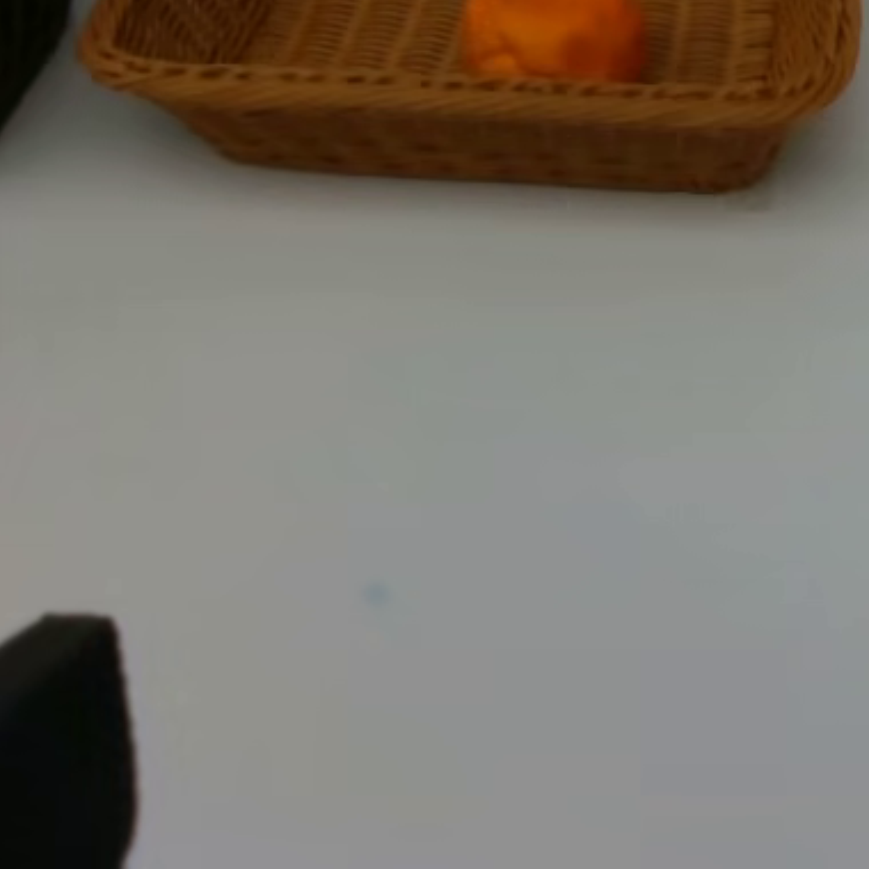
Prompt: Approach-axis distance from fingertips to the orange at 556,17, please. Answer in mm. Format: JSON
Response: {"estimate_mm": 439}

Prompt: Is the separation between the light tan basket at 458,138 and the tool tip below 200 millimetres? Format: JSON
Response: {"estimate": false}

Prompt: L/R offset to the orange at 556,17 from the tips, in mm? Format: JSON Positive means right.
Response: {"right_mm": -33}

